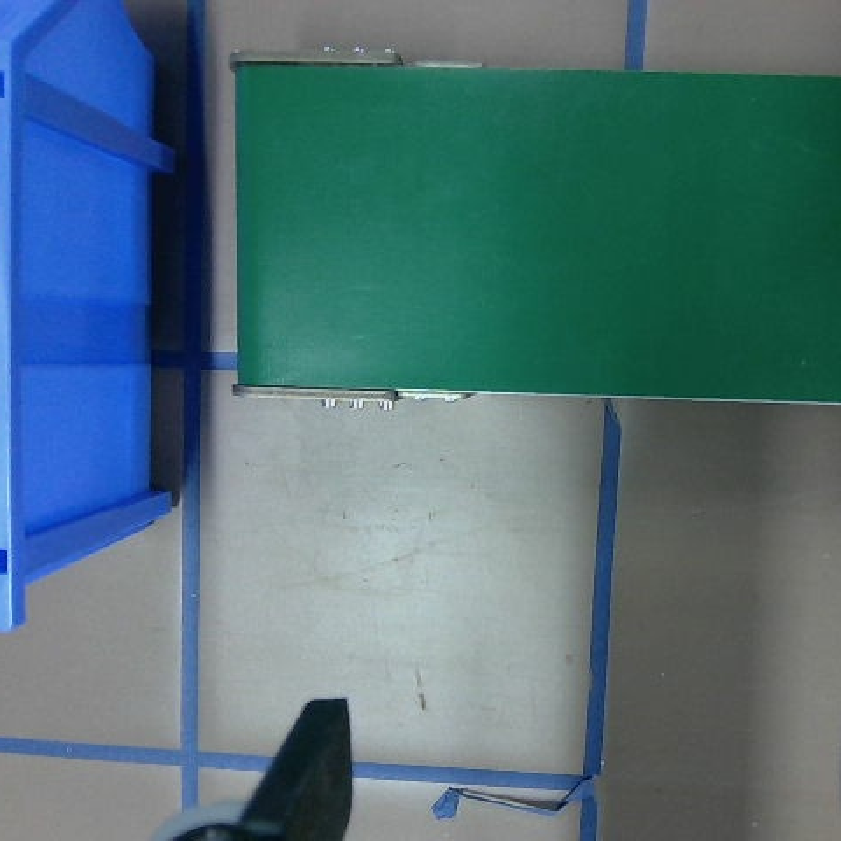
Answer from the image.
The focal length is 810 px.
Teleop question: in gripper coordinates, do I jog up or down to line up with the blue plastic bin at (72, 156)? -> up
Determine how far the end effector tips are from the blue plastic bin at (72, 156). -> approximately 0.355 metres
